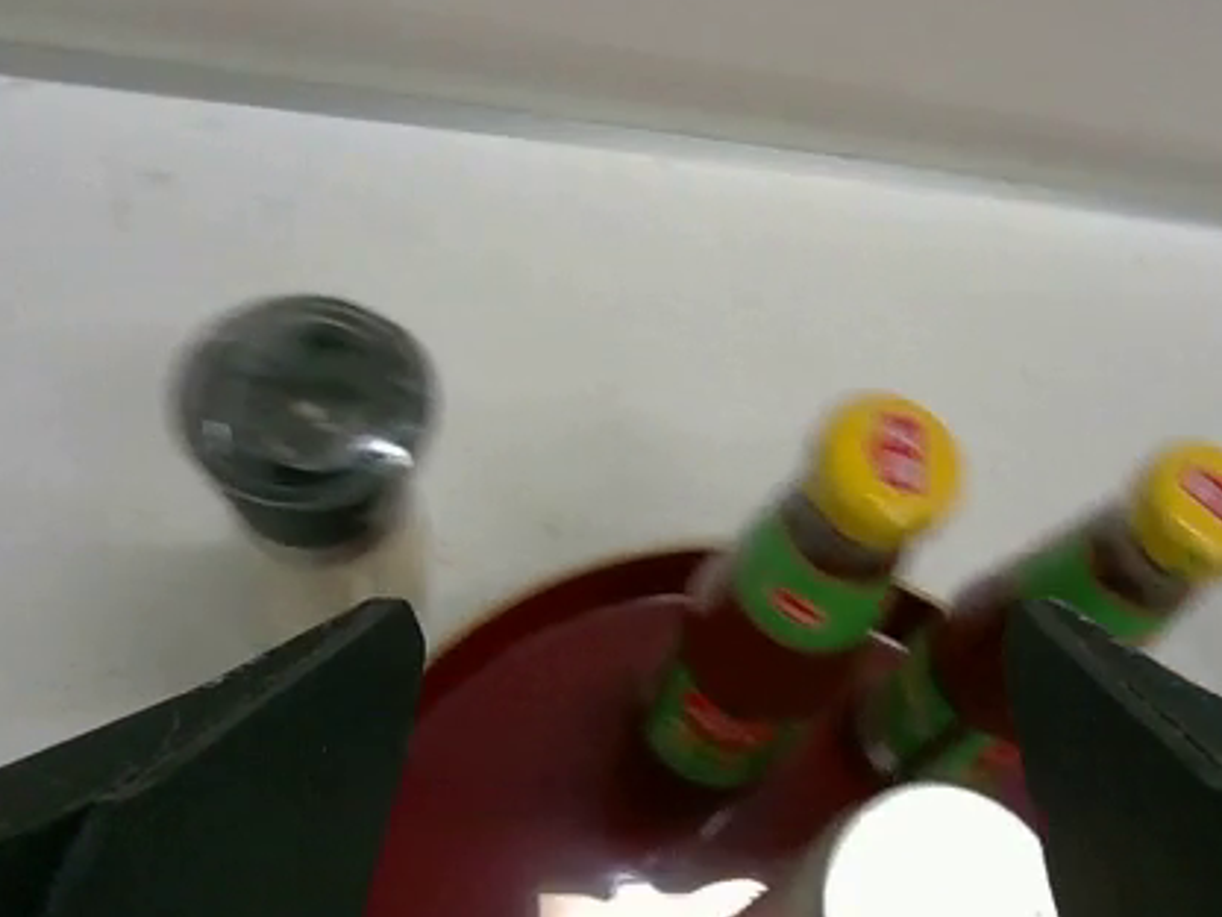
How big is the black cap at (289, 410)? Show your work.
True size ≈ 6.2 cm
Opposite edges: (185, 358), (408, 470)
Apparent size = √((408 − 185)² + (470 − 358)²) = 250 px
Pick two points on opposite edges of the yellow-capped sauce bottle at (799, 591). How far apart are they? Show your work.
True size ≈ 4.3 cm
Opposite edges: (725, 551), (875, 633)
Apparent size = √((875 − 725)² + (633 − 551)²) = 171 px
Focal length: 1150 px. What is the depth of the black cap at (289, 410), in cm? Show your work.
Distance = focal length × true size ÷ apparent size = 1150 × 6.2 ÷ 250 = 28.5 cm
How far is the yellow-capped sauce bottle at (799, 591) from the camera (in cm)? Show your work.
Distance = focal length × true size ÷ apparent size = 1150 × 4.3 ÷ 171 = 28.9 cm
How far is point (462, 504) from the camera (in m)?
0.43
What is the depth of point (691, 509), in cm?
45.0
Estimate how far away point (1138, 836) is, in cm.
10.2
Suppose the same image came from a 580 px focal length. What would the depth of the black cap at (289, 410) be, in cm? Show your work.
Distance = focal length × true size ÷ apparent size = 580 × 6.2 ÷ 250 = 14.4 cm
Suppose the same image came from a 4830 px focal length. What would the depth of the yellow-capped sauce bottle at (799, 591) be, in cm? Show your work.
Distance = focal length × true size ÷ apparent size = 4830 × 4.3 ÷ 171 = 121.5 cm
